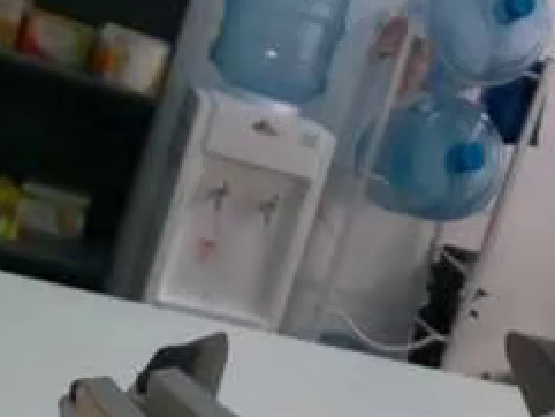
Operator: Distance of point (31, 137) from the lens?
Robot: around 1.806 meters
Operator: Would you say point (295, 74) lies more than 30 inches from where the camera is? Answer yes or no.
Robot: yes
